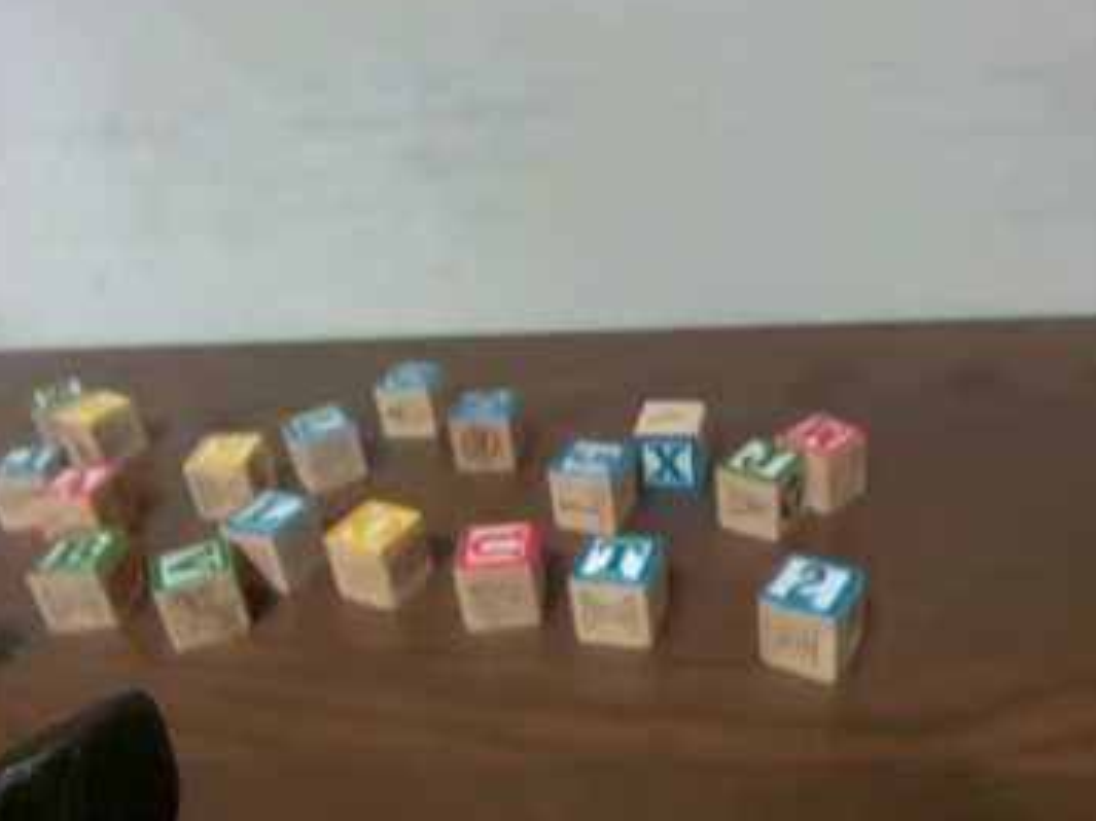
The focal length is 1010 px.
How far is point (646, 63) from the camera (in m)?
0.568
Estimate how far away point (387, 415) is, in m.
0.530
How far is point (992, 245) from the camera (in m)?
0.602
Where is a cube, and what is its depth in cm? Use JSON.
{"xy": [813, 591], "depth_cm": 35.4}
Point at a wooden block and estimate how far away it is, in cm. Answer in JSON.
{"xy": [622, 560], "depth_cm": 38.0}
